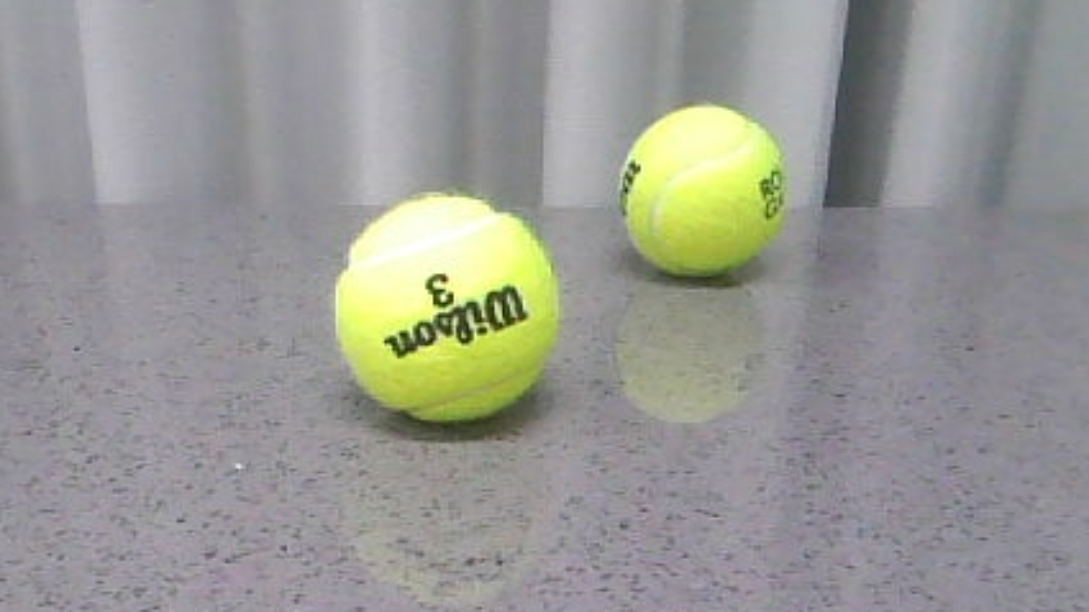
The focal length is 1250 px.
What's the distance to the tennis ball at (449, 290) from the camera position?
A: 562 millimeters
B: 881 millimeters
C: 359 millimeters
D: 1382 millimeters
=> C
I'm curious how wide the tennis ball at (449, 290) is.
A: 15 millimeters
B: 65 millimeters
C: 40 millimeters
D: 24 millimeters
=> B
